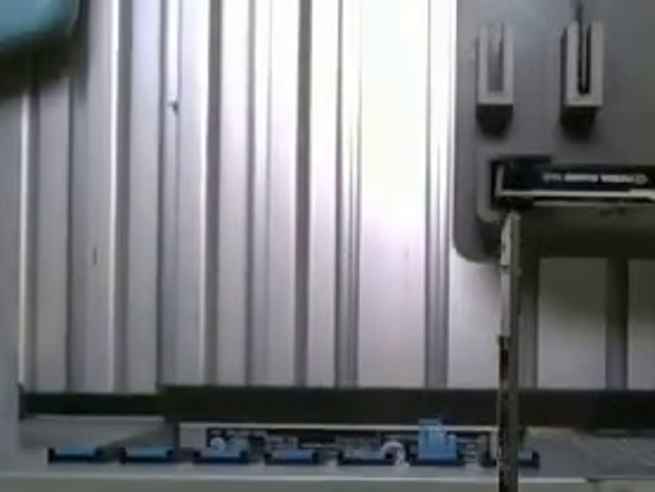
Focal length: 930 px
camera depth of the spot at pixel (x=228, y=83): 42.8 centimetres
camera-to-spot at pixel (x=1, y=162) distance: 43.6 centimetres
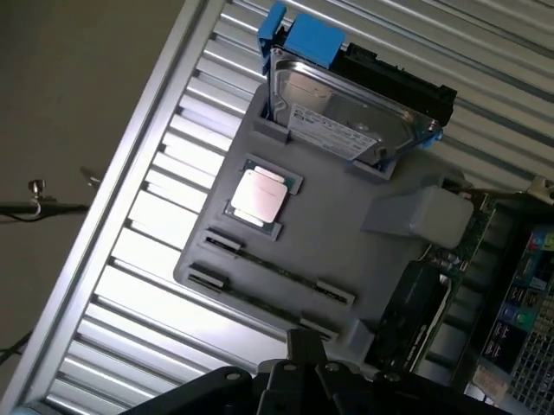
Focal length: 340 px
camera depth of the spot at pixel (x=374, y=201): 32.0 centimetres
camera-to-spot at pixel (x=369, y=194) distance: 32.3 centimetres
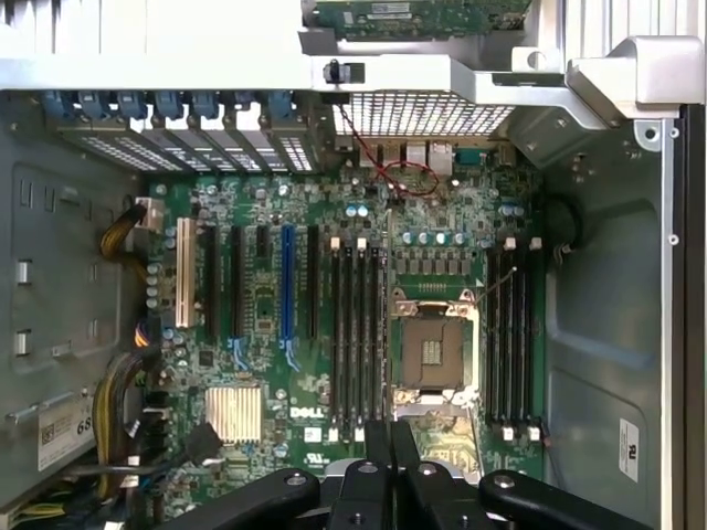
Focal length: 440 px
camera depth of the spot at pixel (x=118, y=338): 32.6 centimetres
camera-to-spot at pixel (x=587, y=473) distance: 28.6 centimetres
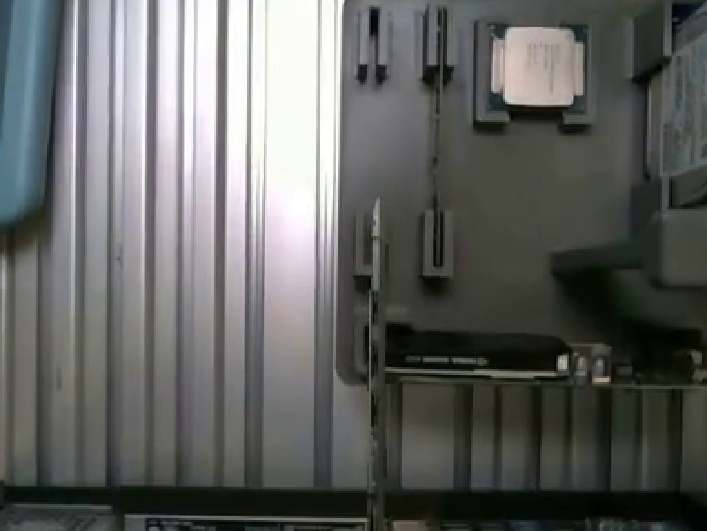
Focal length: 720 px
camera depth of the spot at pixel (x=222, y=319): 40.2 centimetres
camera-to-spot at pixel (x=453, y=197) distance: 40.2 centimetres
